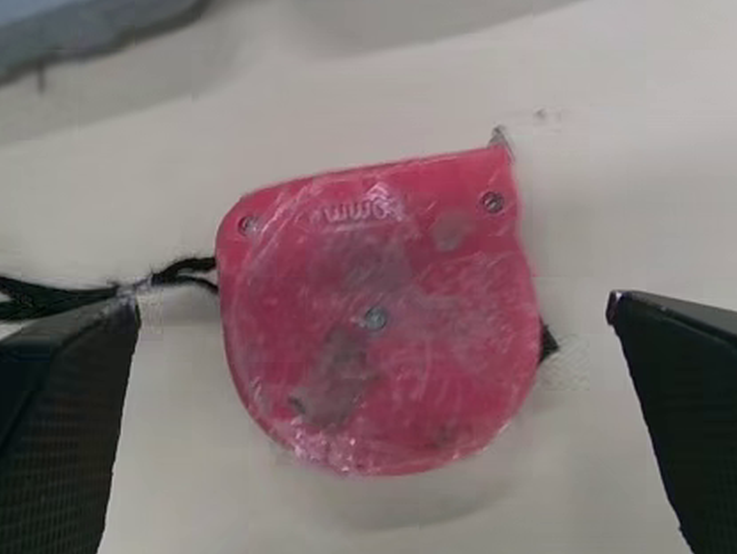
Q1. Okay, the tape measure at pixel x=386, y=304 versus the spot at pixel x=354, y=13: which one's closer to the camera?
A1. The tape measure at pixel x=386, y=304.

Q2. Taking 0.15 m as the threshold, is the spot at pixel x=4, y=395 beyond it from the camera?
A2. No.

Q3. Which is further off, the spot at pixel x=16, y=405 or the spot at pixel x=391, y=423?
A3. The spot at pixel x=391, y=423.

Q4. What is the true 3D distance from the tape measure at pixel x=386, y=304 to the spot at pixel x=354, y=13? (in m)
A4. 0.065 m.

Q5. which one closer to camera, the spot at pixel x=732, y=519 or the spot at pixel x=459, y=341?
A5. The spot at pixel x=732, y=519.

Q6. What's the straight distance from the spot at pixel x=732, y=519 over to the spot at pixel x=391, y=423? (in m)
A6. 0.053 m.

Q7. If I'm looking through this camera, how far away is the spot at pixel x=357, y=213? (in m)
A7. 0.124 m.

